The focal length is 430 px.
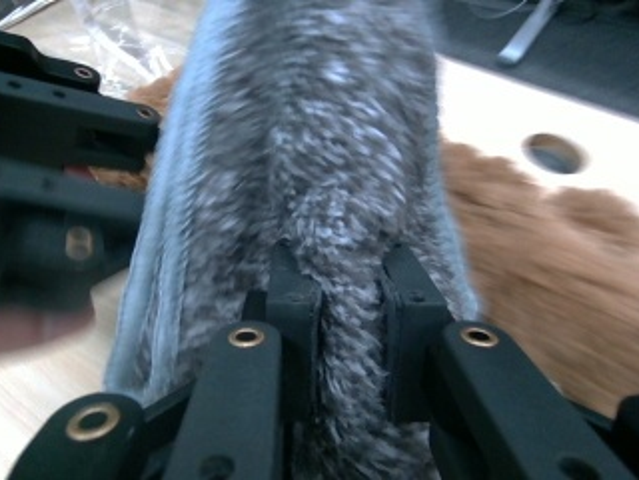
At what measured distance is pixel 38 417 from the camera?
22.0cm

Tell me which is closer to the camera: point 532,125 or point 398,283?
point 398,283

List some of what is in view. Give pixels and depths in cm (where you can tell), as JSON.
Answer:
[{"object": "bear", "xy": [576, 291]}, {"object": "grey fuzzy cloth", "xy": [324, 151], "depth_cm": 9.1}]

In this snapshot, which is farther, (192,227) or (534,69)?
(534,69)

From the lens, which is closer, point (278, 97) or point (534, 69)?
point (278, 97)

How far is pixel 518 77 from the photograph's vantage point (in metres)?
1.494

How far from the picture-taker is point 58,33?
1.426 feet

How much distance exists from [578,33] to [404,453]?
2042 millimetres

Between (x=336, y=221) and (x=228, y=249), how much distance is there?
0.083 ft

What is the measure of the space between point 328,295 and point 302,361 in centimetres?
1.5

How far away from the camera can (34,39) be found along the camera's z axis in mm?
426

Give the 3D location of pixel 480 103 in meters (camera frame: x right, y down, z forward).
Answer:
(0.145, -0.124, 0.401)

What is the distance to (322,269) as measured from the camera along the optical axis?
87 millimetres

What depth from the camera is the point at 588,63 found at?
1.569 meters

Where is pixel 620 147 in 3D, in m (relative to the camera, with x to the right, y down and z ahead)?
(0.251, -0.078, 0.374)

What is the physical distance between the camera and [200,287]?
0.312ft

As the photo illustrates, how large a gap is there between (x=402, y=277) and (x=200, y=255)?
44 millimetres

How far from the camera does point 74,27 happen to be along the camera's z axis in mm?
443
